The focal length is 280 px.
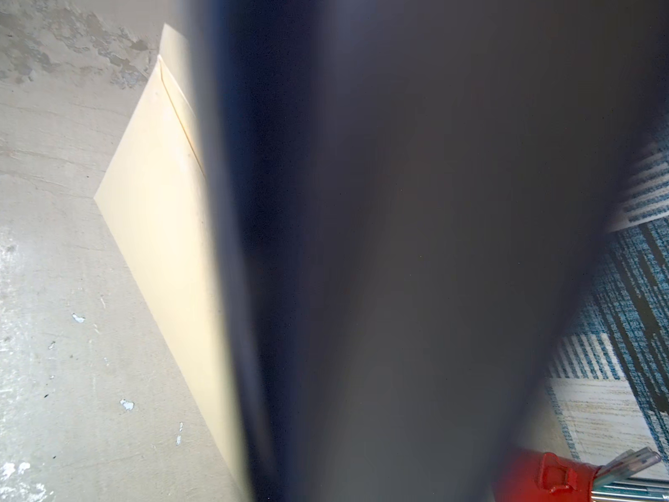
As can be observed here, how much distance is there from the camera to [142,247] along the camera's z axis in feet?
0.90

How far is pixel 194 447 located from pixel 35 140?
308mm

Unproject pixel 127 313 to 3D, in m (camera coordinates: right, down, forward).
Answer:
(-0.192, 0.054, 0.260)

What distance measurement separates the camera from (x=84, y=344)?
0.786 ft

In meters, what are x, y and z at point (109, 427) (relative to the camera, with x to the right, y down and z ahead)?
(-0.186, 0.136, 0.232)

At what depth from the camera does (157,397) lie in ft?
0.83

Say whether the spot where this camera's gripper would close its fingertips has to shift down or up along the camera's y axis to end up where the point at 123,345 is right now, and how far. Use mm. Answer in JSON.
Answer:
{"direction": "down", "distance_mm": 29}

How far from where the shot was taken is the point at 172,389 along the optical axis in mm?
259

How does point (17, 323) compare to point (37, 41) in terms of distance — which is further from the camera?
point (37, 41)

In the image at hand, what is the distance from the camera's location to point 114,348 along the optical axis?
0.814 ft

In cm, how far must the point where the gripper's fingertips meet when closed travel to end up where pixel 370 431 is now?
3.6

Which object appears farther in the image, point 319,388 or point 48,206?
point 48,206

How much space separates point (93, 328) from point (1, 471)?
0.324 ft

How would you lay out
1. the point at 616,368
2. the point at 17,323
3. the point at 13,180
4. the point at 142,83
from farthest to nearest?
the point at 616,368 > the point at 142,83 > the point at 13,180 > the point at 17,323

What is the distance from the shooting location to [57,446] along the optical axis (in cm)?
21.5

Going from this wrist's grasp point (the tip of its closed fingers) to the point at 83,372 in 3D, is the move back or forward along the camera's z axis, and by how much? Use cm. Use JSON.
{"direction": "forward", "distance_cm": 13.9}

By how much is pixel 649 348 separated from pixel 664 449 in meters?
0.14

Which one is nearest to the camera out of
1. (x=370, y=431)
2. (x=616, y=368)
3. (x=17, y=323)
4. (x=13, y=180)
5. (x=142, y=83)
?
(x=370, y=431)

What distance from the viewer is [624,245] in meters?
0.44

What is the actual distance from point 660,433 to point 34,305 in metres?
0.80

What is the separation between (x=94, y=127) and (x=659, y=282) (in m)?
0.75

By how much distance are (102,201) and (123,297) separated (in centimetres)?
9.3

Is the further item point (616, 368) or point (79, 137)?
point (616, 368)

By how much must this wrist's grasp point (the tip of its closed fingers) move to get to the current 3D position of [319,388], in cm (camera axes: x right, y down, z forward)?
(-0.7, 1.1, 3.8)

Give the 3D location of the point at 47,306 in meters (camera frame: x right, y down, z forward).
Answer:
(-0.242, 0.044, 0.235)

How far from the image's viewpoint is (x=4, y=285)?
0.744 feet

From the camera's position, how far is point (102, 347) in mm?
245
